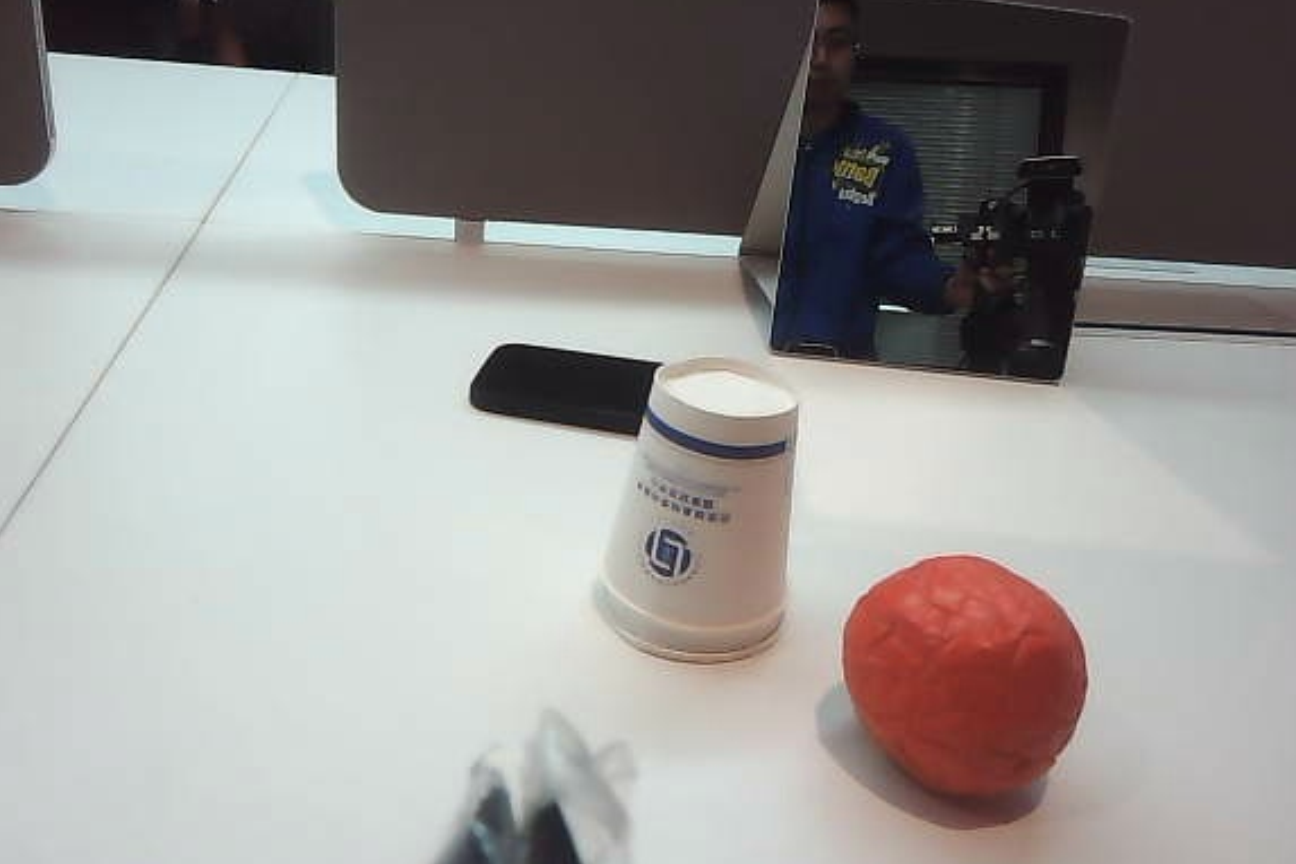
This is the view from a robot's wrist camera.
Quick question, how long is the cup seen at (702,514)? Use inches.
close to 4.5 in
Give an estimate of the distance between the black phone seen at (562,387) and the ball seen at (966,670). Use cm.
I'd say 30.5 cm.
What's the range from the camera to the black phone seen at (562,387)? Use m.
About 0.565 m.
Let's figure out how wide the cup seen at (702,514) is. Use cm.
It measures about 6.1 cm.
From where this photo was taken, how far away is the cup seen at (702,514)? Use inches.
14.3 in from the camera.
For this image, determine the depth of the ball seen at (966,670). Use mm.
The camera is 305 mm from the ball seen at (966,670).
